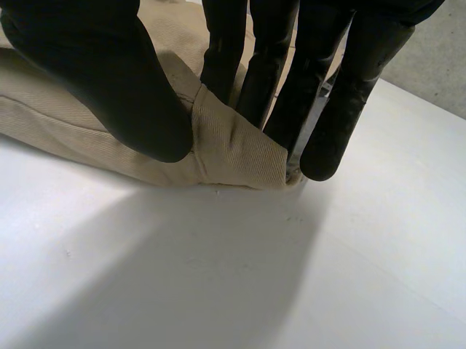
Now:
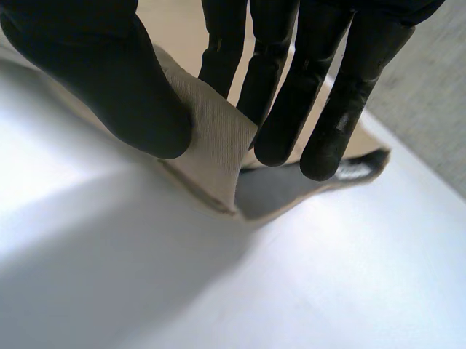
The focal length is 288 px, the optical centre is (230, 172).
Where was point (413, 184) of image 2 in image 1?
[412, 116]
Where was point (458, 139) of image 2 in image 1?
[447, 63]
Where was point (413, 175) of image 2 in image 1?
[409, 109]
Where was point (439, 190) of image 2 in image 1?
[442, 118]
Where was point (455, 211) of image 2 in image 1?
[464, 134]
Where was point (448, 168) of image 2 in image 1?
[445, 95]
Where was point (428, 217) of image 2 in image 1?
[435, 142]
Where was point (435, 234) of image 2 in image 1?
[446, 157]
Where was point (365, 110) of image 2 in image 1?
hidden
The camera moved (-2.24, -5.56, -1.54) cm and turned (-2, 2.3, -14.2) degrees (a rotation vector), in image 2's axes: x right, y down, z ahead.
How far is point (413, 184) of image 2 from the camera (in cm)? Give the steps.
In image 1: (412, 116)
Lens distortion: small
Without the rotation = (412, 116) rotated by (2, -2.3, 14.2) degrees = (406, 151)
Disparity in y = 151 − 184 = -33 px
Pixels from centre = 151 − 172 = -21 px
Depth = (focal length × move down − pixels from centre × move ahead) ÷ disparity = (288 × (-5.56) − (-21) × (-1.54)) ÷ (-33) = (-1601.28 − 32.34) ÷ (-33) = -1633.62 ÷ (-33) = 49.5 cm
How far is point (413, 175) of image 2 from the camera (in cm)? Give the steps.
In image 1: (409, 109)
Lens distortion: small
Without the rotation = (409, 109) rotated by (2, -2.3, 14.2) degrees = (405, 144)
Disparity in y = 144 − 175 = -31 px
Pixels from centre = 144 − 172 = -28 px
Depth = (focal length × move down − pixels from centre × move ahead) ÷ disparity = (288 × (-5.56) − (-28) × (-1.54)) ÷ (-31) = (-1601.28 − 43.12) ÷ (-31) = -1644.4 ÷ (-31) = 53.0 cm
